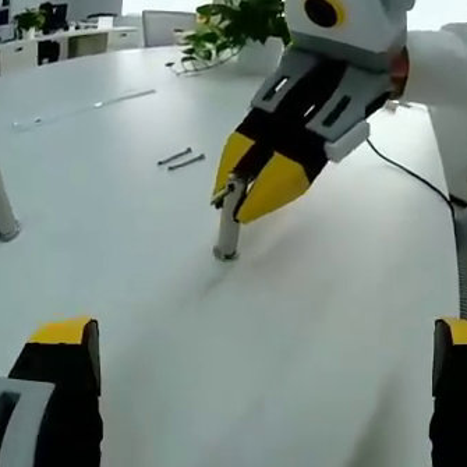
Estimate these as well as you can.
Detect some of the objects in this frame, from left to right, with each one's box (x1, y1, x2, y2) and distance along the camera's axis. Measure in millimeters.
- black office chair: [38, 1, 68, 66]; 2359 mm
- gray mesh chair: [142, 10, 197, 47]; 1442 mm

